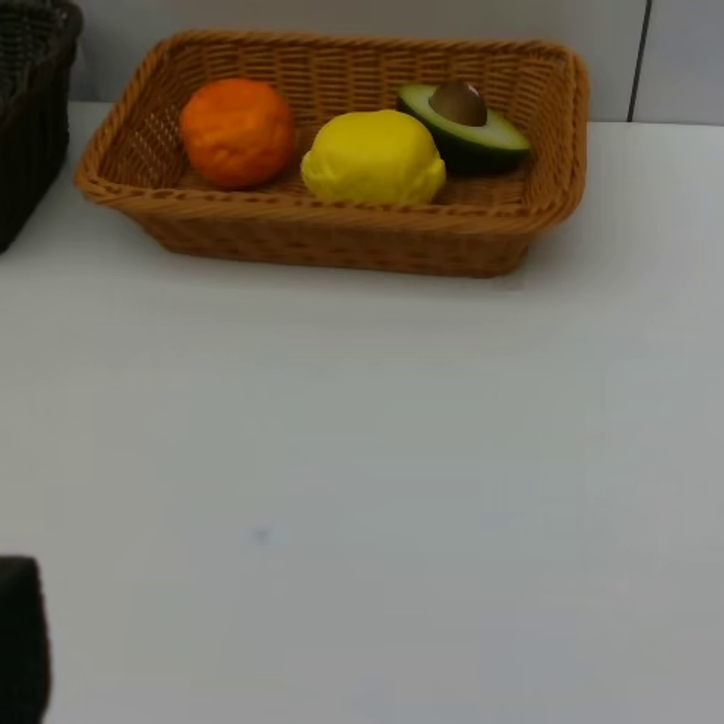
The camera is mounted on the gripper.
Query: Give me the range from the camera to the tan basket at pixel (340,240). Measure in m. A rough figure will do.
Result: Approx. 0.53 m.
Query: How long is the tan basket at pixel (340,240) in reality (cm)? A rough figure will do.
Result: Approx. 30 cm.
